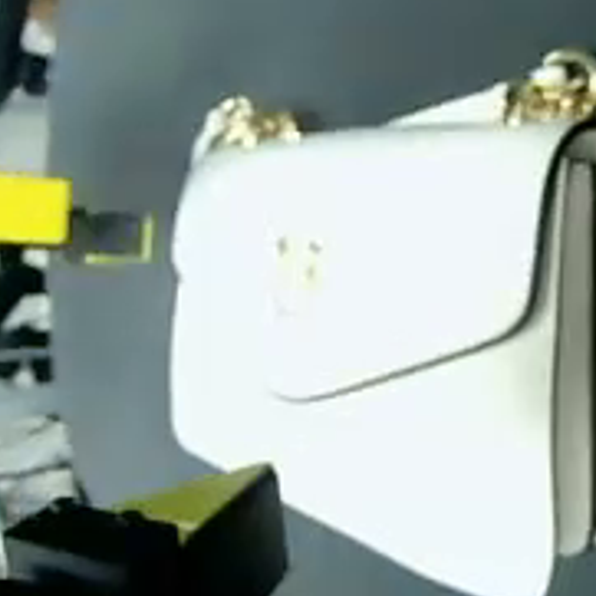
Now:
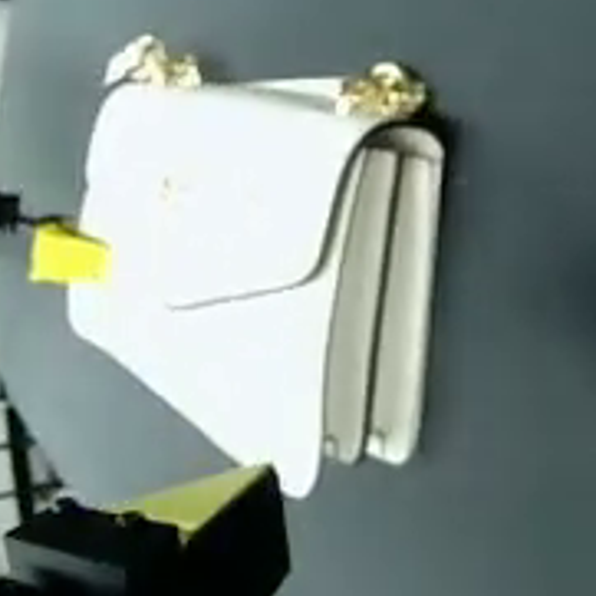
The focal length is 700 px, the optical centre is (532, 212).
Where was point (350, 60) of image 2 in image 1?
[483, 79]
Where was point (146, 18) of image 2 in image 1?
[221, 79]
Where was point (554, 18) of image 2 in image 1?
out of view
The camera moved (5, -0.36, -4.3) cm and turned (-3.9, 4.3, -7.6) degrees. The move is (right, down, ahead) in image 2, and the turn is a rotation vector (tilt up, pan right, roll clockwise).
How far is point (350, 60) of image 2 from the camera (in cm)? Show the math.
In image 1: (483, 79)
Lens distortion: too large to triangulate
Estimated depth ≈ 27.9 cm
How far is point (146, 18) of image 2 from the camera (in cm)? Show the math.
In image 1: (221, 79)
Lens distortion: too large to triangulate
Estimated depth ≈ 39.3 cm
